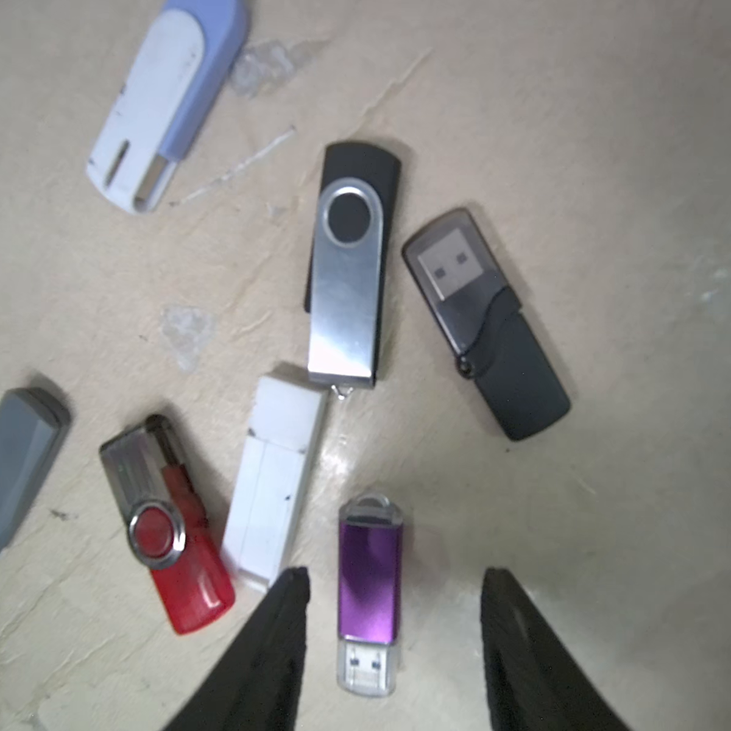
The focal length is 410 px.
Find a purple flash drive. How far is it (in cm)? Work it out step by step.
Position in the image: (371, 516)
Edge pixels: (367, 695), (371, 494)
Size in the image = √((371 − 367)² + (695 − 494)²) = 201 px
Real size ≈ 5.4 cm
Distance = focal length × real size / size in the image = 410 × 5.4 / 201 = 11.0 cm
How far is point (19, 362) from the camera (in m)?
0.129
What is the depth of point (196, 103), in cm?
10.8
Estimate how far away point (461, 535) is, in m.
0.114
